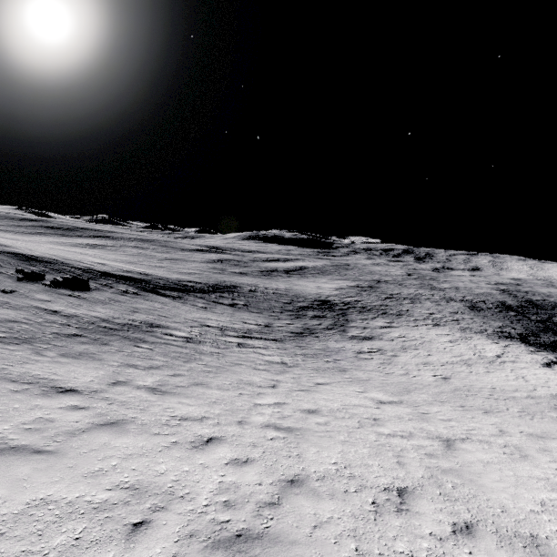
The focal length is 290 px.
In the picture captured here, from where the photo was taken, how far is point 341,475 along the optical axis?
239 inches

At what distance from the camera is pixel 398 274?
76.3m

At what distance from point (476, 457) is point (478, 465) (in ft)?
1.71

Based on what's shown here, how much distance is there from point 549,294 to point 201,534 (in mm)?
81513

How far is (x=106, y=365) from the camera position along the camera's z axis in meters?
10.1

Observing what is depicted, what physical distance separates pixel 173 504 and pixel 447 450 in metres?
7.63

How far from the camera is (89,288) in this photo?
22.2 meters

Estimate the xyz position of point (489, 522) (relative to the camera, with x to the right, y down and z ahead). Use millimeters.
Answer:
(3847, 4473, 5302)

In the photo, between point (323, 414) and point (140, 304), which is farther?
point (140, 304)

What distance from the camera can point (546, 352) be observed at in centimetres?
2705

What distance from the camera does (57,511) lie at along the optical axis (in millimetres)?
3821

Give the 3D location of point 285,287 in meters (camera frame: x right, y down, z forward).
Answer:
(1.11, 1.51, 47.09)

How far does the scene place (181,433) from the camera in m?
6.64

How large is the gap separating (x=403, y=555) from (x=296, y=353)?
49.8 ft

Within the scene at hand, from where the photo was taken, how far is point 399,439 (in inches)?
338

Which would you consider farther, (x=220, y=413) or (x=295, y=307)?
(x=295, y=307)

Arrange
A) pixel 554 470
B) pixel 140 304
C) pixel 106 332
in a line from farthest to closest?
pixel 140 304
pixel 106 332
pixel 554 470

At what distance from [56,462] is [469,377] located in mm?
20162

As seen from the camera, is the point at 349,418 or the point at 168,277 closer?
the point at 349,418

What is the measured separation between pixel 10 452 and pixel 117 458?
1.64 meters

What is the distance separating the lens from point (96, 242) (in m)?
74.2

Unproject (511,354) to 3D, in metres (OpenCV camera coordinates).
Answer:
(18.93, 6.21, 23.67)

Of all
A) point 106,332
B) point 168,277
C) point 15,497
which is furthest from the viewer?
point 168,277
